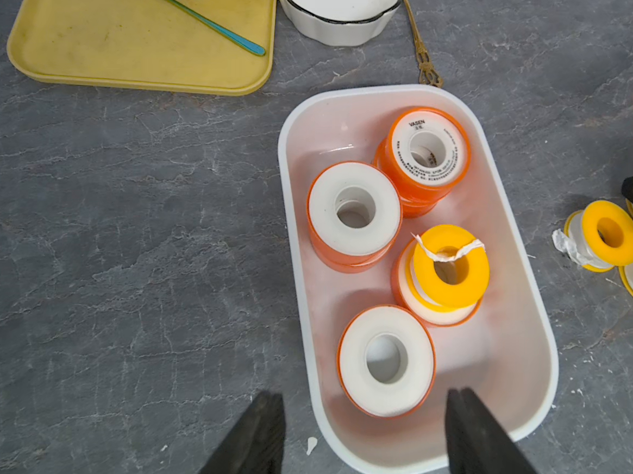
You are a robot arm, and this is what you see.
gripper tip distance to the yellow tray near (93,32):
40.4 cm
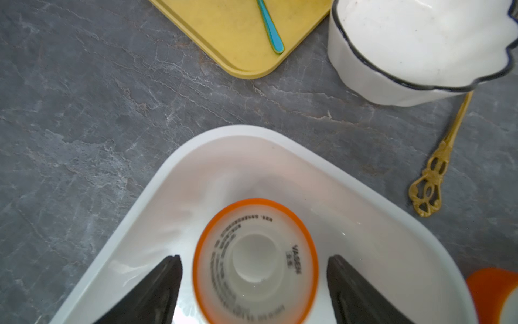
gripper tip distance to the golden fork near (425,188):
15.5 cm
